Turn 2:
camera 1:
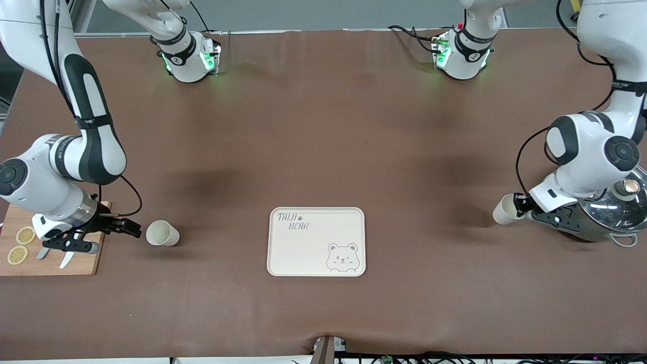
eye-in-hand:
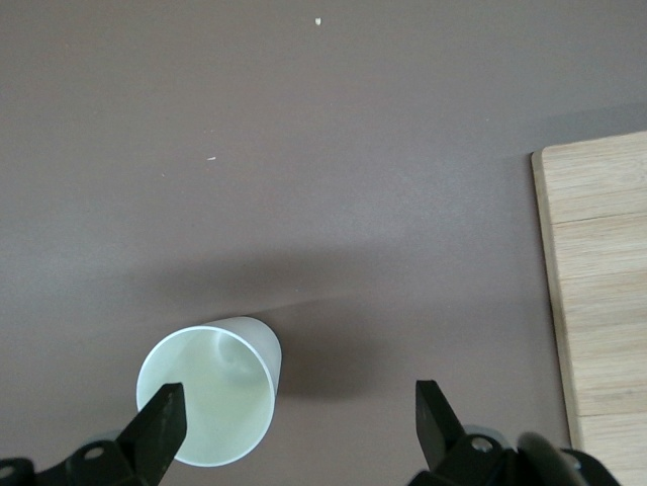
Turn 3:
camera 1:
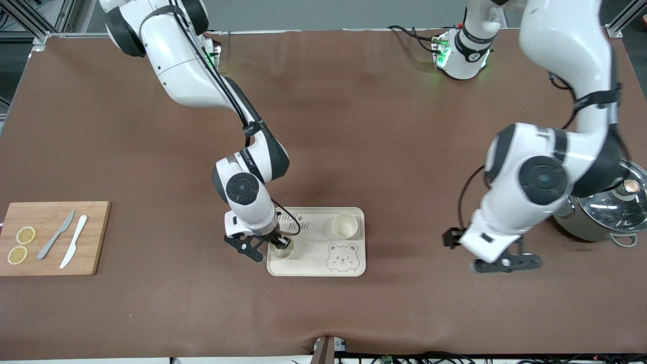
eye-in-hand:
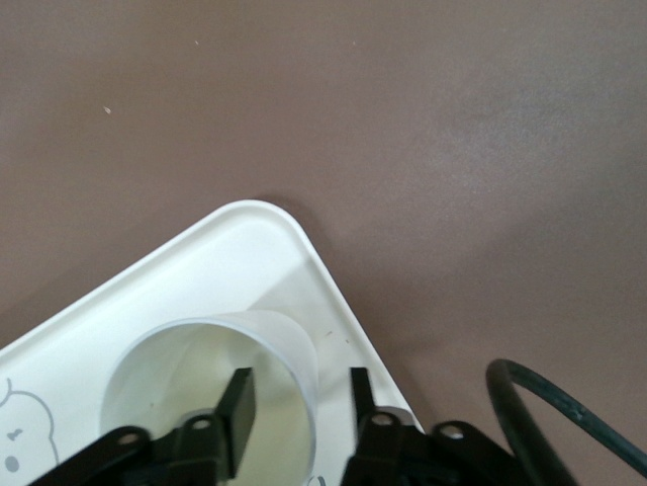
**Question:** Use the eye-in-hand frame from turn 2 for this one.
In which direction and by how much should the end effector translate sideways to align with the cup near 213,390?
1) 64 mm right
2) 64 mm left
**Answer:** 2) 64 mm left

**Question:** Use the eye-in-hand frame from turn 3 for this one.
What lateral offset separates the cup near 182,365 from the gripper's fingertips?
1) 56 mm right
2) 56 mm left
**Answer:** 2) 56 mm left

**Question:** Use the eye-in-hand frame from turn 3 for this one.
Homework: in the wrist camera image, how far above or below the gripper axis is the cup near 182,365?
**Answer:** 1 mm up.

